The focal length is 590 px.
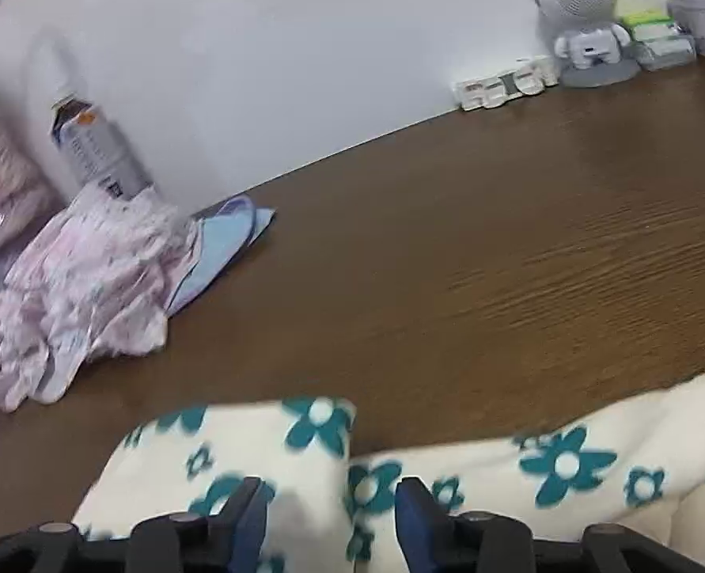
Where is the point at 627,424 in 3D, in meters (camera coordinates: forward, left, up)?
(0.170, -0.088, -0.042)

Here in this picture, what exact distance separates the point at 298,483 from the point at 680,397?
4.86 inches

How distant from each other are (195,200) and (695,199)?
551 mm

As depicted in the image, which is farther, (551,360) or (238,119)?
(238,119)

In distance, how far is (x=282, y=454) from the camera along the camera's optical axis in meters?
0.19

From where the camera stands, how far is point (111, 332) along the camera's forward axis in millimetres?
393

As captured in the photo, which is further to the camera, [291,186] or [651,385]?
[291,186]

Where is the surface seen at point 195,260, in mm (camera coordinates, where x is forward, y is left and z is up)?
(499, 135, 24)

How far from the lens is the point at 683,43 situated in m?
0.48

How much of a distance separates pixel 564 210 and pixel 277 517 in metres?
0.26

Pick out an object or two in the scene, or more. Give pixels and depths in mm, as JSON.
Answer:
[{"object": "bench", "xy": [570, 257], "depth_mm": 302}, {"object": "floral garment", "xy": [570, 471], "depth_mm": 169}]

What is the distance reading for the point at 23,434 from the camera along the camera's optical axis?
0.40m

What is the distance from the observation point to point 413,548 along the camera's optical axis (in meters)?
0.10

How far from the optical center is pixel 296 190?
1.921ft

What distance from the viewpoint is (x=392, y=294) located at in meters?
0.34

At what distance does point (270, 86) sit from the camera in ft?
2.03

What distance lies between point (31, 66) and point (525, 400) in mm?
672

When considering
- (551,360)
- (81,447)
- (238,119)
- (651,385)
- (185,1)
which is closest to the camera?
(651,385)
